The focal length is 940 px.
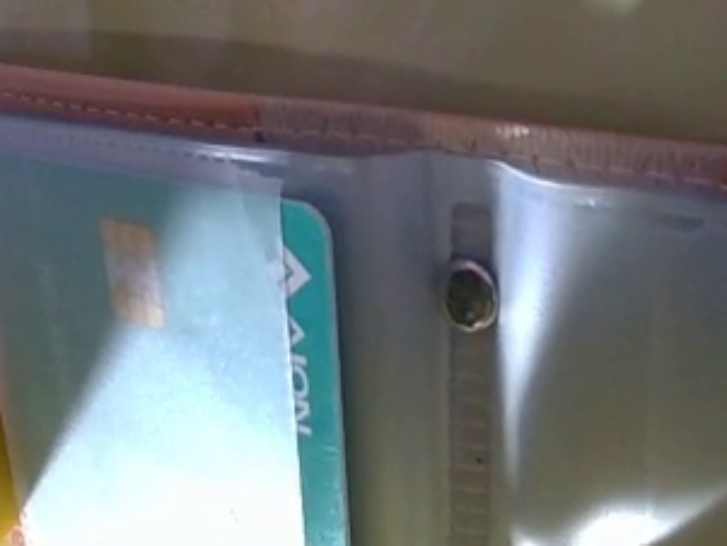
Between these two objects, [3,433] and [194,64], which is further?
[3,433]

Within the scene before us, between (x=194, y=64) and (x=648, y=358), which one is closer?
(x=648, y=358)

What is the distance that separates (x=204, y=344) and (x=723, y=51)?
0.186ft

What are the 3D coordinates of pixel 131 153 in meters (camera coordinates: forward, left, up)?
(0.096, 0.023, 0.012)

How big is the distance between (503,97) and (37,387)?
2.79 inches

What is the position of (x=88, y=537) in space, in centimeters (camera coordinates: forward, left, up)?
(12.3, 3.5, -3.4)

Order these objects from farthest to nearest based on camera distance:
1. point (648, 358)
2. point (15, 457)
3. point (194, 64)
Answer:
point (15, 457)
point (194, 64)
point (648, 358)

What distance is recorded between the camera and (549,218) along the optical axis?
3.09 inches

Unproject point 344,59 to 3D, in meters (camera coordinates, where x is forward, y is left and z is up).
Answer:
(0.089, 0.002, 0.020)

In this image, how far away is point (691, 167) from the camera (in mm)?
71

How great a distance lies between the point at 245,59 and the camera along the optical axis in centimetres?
9.6

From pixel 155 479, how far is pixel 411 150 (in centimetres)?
5.2

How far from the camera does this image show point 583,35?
7.5 centimetres

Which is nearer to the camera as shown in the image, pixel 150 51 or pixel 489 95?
pixel 489 95

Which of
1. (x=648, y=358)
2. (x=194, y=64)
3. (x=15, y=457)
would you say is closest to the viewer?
(x=648, y=358)

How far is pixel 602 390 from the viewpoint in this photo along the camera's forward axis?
80 millimetres

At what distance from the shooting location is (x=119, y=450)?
0.112 meters

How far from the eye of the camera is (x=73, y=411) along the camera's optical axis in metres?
0.115

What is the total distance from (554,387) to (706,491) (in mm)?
16

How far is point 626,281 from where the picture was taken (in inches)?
3.00

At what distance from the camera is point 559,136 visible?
0.077m

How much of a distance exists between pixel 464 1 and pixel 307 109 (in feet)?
0.065
